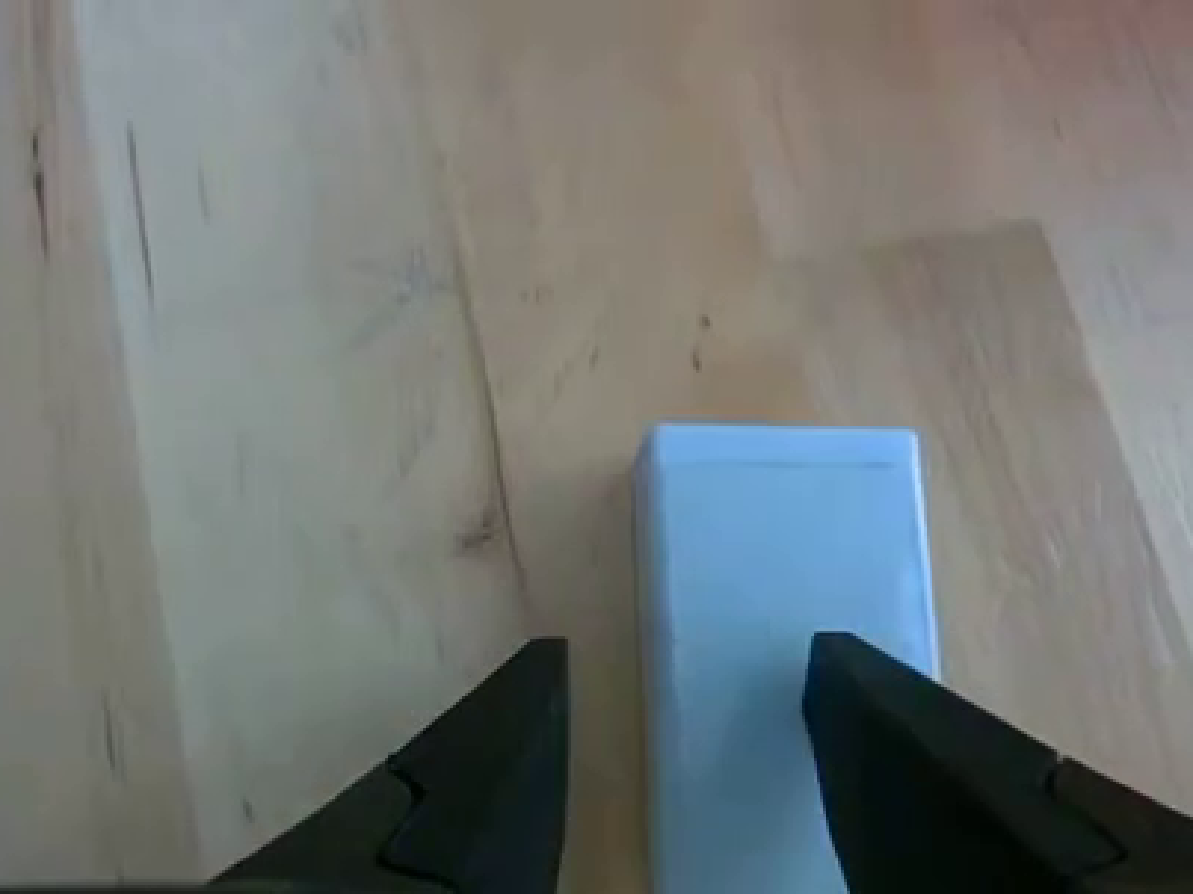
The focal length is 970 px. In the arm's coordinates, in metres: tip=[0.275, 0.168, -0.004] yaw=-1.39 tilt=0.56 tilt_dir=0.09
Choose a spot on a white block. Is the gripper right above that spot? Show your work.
White block: at (780, 507)
Where the gripper would land: (714, 697)
Offset right in the image ≈ 0.008 m
Offset up in the image ≈ 0.021 m
Image right, in the arm's axes = (cos(yaw), sin(yaw)) = (cos(-1.39), sin(-1.39)) = (0.180, -0.984)
Image up, in the arm's axes = (-sin(yaw), cos(yaw)) = (0.984, 0.180)
Move = offset right * image right + offset up * image up = 0.008 * (0.180, -0.984) + 0.021 * (0.984, 0.180) = (0.022, -0.004) m
New position = tip + move = (0.275, 0.168) + (0.022, -0.004) = (0.297, 0.164) m
Length of the move = sqrt(0.022^2 + (-0.004)^2) = 0.022 m
Lined up (within 0.02 m)? 0.022 >= 0.02, so no
